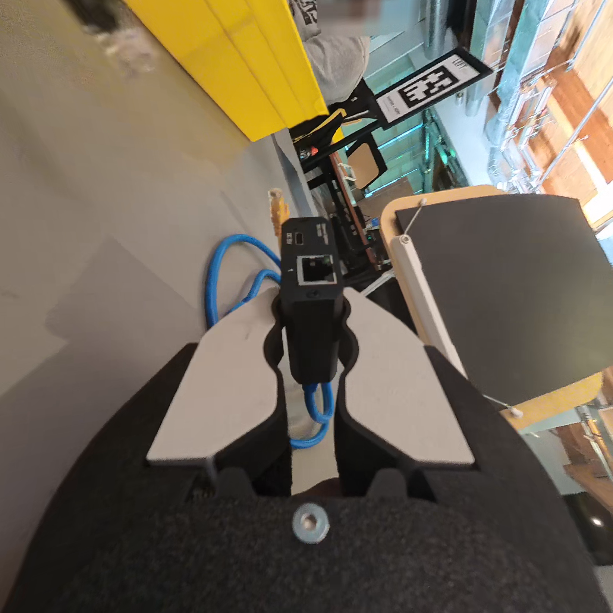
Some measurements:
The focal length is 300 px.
Depth of the spot at pixel (98, 332) from the viewer? In cm, please. Round it. Don't use digits. Eleven centimetres
Depth of the spot at pixel (331, 490) from the viewer? In cm, please. Round it. Don't use digits. Fifteen centimetres
Depth of the spot at pixel (421, 274) from the viewer? In cm, please. Round it. Don't use digits. Thirty-eight centimetres
Depth of the spot at pixel (568, 57) from the viewer? In cm, please. Round it. Don't use digits. Three hundred forty-nine centimetres
